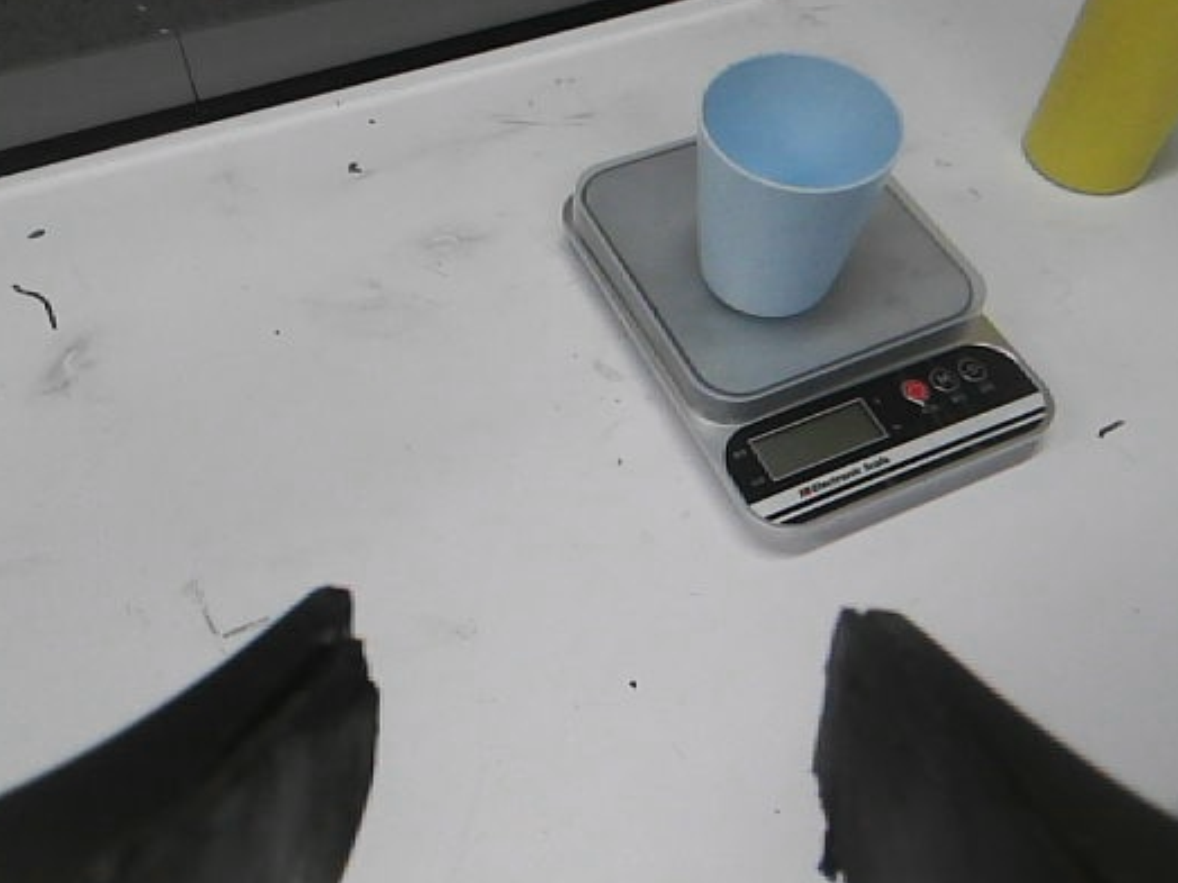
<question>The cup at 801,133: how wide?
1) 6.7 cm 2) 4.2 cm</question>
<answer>1) 6.7 cm</answer>
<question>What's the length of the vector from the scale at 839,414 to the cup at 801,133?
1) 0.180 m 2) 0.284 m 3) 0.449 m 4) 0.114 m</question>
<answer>4) 0.114 m</answer>
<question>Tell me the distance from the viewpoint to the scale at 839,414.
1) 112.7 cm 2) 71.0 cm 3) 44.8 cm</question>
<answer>3) 44.8 cm</answer>
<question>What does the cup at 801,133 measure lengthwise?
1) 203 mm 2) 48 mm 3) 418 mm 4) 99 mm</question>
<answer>4) 99 mm</answer>
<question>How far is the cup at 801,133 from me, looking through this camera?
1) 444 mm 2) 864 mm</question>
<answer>1) 444 mm</answer>
